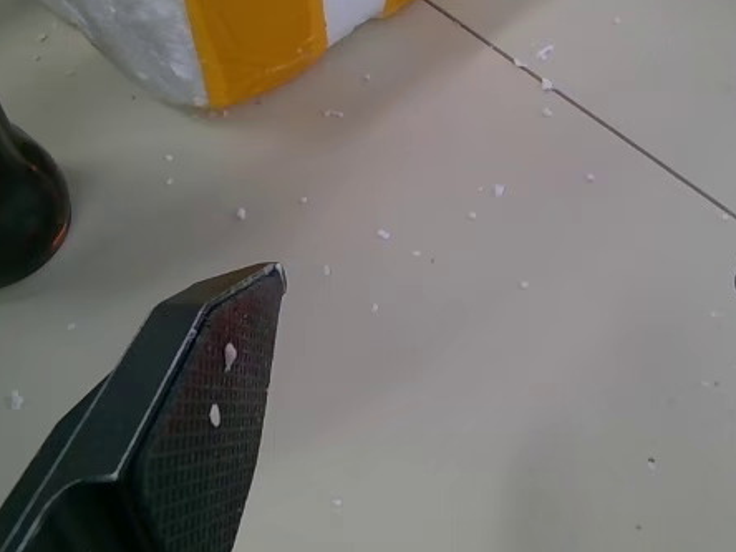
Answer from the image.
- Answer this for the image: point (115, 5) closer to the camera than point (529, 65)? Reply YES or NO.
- YES.
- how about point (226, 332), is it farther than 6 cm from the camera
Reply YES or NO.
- YES.
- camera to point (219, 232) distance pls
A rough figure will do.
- 23 cm.
